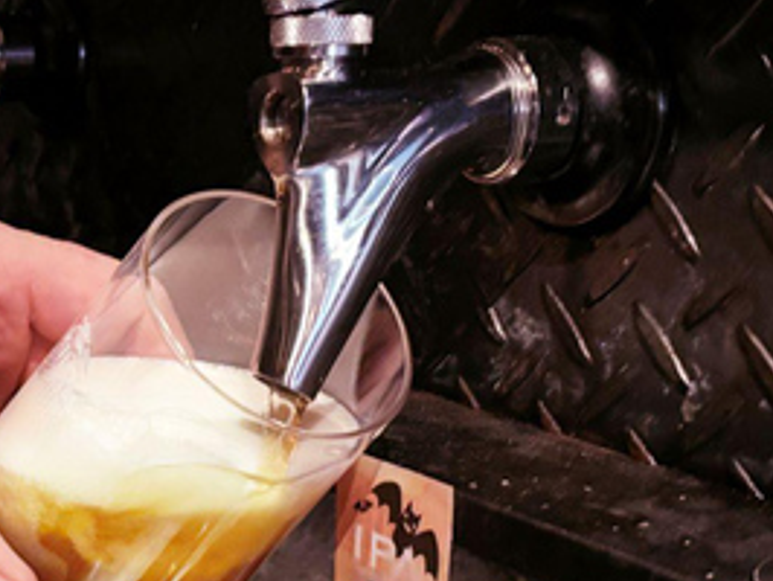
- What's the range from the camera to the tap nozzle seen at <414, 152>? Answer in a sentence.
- From where the picture was taken, the tap nozzle seen at <414, 152> is about 49.5 cm away.
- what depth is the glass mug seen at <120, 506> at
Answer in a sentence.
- Along the camera's viewing axis, the glass mug seen at <120, 506> is 47.4 cm out.
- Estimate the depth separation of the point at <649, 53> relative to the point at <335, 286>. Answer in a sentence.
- The point at <649, 53> sits deeper in the scene than the point at <335, 286>, by 7.8 cm.
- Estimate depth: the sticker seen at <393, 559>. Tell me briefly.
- The depth of the sticker seen at <393, 559> is 58.5 cm.
